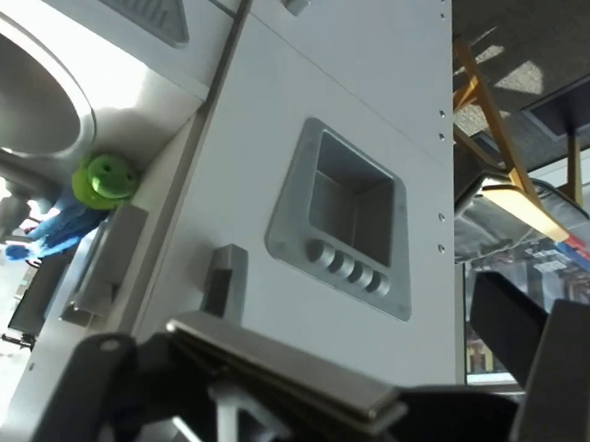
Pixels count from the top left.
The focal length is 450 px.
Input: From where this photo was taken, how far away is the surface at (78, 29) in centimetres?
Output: about 25.1 centimetres
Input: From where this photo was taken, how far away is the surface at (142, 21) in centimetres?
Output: about 27.6 centimetres
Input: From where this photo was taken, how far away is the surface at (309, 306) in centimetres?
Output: about 27.4 centimetres
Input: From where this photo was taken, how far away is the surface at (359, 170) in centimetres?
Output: about 37.1 centimetres
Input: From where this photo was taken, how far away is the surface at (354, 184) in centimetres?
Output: about 38.3 centimetres
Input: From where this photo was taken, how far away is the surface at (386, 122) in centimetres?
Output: about 40.7 centimetres
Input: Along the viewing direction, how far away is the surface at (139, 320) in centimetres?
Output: about 20.6 centimetres
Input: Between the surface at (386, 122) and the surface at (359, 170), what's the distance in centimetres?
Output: about 6.6 centimetres
